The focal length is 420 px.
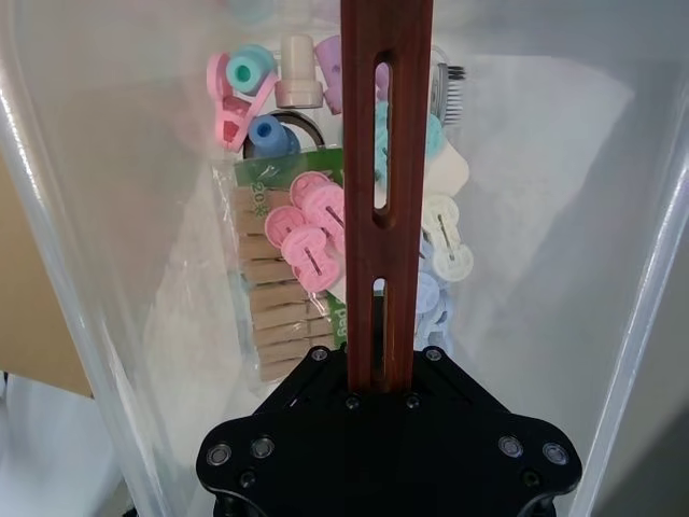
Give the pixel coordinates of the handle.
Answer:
(388,129)

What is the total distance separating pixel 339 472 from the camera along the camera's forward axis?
0.339ft

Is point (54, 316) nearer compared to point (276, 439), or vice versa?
point (276, 439)

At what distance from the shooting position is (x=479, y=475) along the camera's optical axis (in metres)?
0.102

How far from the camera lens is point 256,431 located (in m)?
0.115

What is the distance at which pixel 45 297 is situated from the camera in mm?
420

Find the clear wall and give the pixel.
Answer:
(560, 162)

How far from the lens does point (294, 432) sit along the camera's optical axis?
0.114 m

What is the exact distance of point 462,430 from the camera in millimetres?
114

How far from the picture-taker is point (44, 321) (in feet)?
1.405

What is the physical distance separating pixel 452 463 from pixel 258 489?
0.157 feet

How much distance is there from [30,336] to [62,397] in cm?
24.3

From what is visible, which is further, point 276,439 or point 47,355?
point 47,355

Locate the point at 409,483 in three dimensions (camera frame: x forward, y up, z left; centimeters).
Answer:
(10.0, -5.4, -1.6)

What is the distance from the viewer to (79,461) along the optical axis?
68.9cm

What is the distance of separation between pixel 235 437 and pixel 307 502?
2.8 centimetres

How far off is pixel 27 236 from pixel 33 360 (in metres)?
0.138

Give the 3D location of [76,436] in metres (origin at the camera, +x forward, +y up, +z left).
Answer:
(0.660, -0.280, 0.419)
